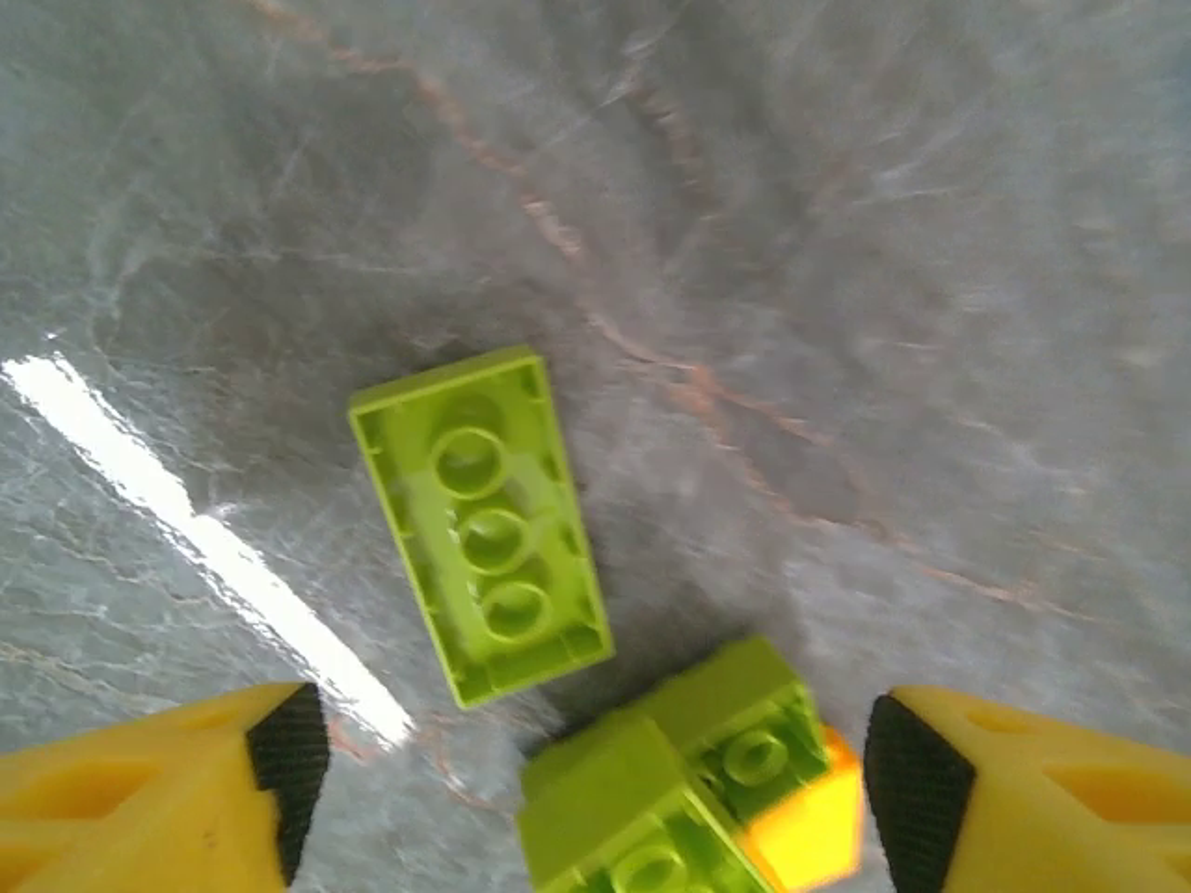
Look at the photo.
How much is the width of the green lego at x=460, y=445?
3.2 cm.
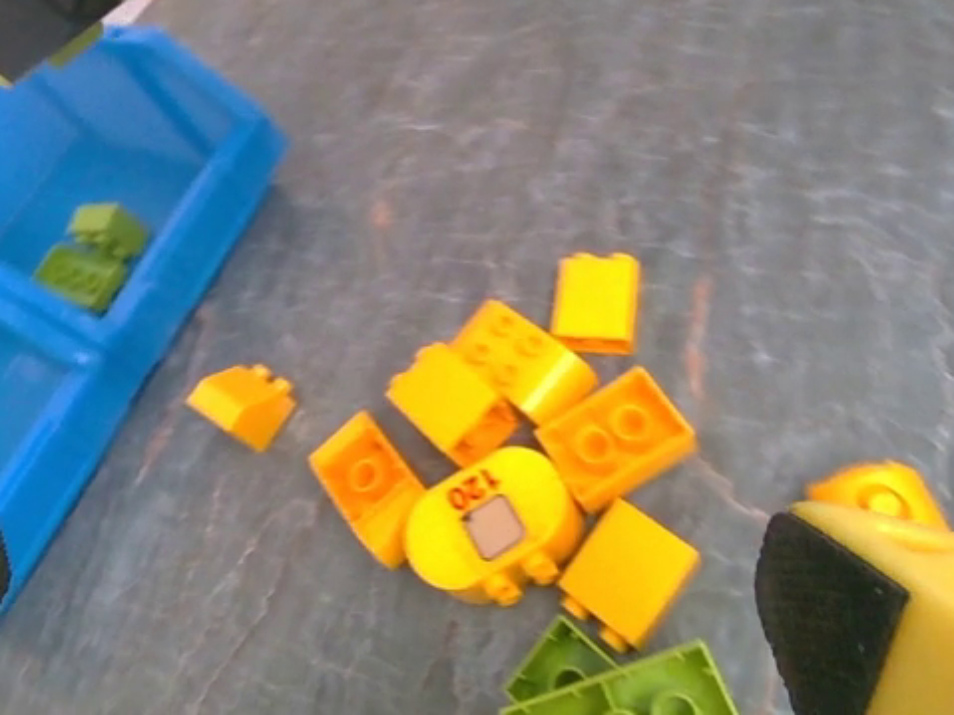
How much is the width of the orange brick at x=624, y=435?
4.8 cm.
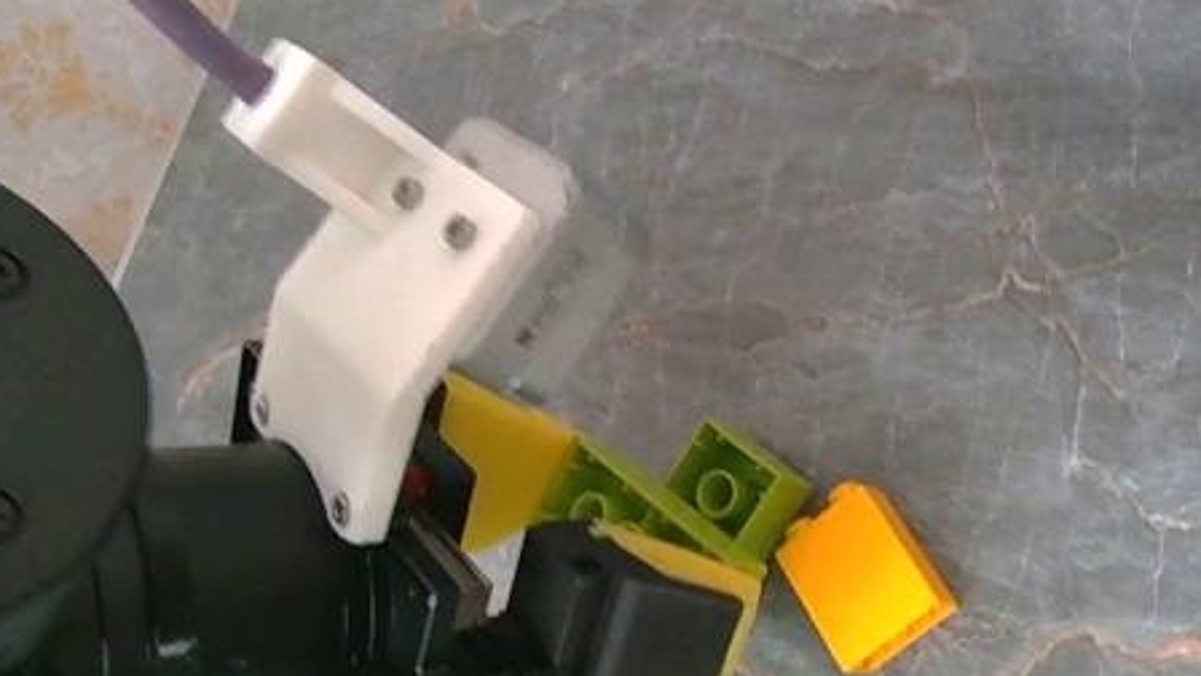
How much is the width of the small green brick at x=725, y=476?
2.5 cm.
